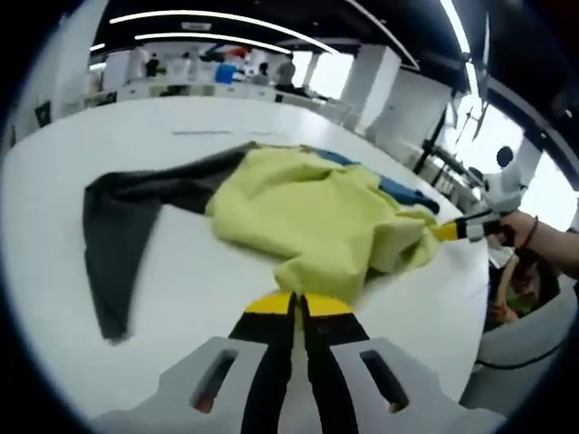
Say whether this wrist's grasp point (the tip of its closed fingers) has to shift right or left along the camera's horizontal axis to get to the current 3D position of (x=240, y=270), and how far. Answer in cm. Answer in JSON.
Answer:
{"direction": "left", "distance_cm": 4.2}

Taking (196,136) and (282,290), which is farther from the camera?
(196,136)

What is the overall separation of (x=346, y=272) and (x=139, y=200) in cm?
20.5

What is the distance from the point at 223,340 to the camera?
0.062 m

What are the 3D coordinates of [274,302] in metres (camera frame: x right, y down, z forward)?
(-0.012, 0.051, 0.100)

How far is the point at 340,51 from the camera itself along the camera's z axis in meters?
3.935

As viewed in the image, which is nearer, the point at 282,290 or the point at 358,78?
the point at 282,290

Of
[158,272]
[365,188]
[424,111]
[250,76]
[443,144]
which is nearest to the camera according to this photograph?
[158,272]

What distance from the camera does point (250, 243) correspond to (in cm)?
16.6

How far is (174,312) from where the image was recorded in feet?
0.325

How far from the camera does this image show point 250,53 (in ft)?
13.803

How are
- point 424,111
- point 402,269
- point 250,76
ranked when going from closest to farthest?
point 402,269, point 424,111, point 250,76

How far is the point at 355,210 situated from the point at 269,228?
12.4 centimetres

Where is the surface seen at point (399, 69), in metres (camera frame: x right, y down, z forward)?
(2.700, -3.773, 3.450)

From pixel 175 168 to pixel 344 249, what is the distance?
0.207 metres

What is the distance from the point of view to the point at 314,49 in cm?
438.9

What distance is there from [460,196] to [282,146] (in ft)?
7.366

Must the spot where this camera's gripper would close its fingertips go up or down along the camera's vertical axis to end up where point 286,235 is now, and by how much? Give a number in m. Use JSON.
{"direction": "up", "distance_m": 0.030}

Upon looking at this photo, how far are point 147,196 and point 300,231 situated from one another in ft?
0.549

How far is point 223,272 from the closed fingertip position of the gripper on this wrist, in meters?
0.057

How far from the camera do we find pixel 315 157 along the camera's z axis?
0.350m

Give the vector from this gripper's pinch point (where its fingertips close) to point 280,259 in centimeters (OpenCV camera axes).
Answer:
(-1.2, -1.0, 4.1)

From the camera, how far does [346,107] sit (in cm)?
234.3

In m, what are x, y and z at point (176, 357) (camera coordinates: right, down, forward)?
(-0.074, 0.089, 0.076)

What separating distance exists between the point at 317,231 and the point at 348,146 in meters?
0.460

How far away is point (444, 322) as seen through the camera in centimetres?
14.2

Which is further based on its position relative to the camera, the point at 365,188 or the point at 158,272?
the point at 365,188
